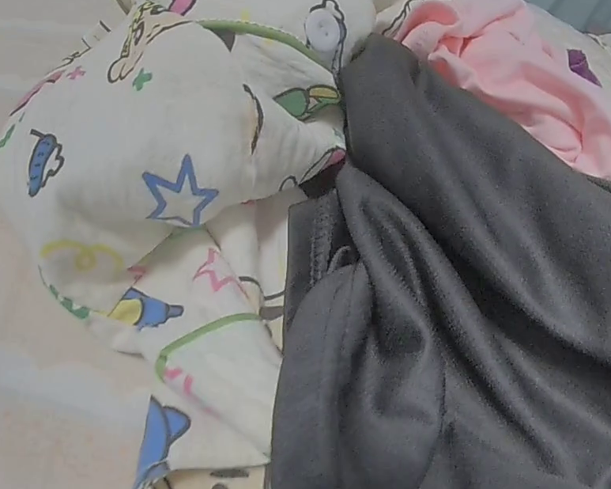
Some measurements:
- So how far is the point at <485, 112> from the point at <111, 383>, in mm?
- 170 mm
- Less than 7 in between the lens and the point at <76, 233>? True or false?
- True
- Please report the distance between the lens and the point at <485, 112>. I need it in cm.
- 16.1 cm
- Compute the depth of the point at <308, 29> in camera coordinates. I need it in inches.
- 6.1 in
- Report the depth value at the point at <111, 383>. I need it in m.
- 0.124 m
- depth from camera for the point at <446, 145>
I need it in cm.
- 15.1 cm
